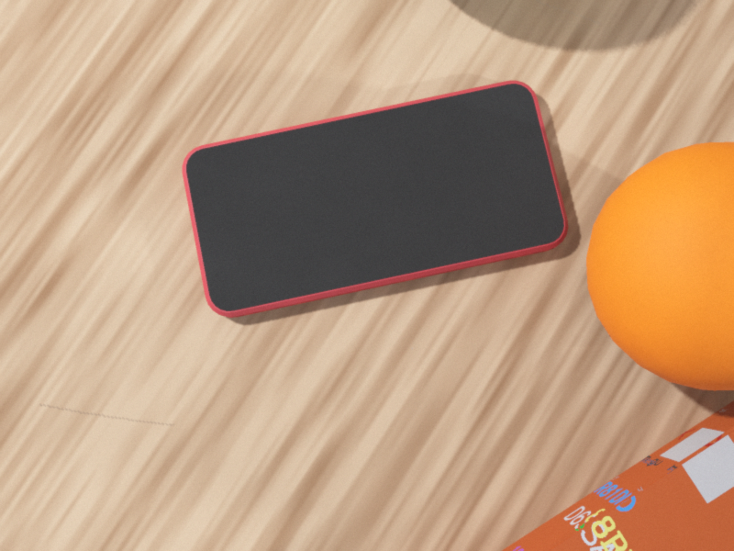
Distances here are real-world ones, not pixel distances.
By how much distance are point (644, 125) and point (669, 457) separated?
0.129 meters

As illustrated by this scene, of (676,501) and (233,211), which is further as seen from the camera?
(233,211)

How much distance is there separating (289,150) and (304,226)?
31 mm

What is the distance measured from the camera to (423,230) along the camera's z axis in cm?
28.4

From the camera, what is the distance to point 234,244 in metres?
0.285

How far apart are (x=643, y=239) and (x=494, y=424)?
9.5cm

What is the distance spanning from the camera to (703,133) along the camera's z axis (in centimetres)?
29.6

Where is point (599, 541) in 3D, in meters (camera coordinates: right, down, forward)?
(0.079, 0.090, 0.252)

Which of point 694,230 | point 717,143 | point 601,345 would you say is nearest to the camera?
point 694,230

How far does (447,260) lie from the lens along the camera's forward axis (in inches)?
11.13

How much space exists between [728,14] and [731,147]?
100mm

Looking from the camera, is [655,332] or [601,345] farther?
[601,345]

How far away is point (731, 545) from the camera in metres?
0.252

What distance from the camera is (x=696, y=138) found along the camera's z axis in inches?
11.63

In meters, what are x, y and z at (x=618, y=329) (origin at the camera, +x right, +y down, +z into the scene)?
(0.082, 0.018, 0.243)

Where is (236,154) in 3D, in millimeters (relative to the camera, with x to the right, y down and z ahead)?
(-51, -47, 289)

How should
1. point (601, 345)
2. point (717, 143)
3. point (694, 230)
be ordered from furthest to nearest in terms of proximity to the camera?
point (601, 345) > point (717, 143) > point (694, 230)

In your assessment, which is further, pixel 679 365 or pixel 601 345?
pixel 601 345

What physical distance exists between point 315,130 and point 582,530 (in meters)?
0.175

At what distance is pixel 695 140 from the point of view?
29.5cm

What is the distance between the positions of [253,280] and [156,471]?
0.082m

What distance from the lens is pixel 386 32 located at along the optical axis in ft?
0.993

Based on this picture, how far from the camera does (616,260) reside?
23.5 cm
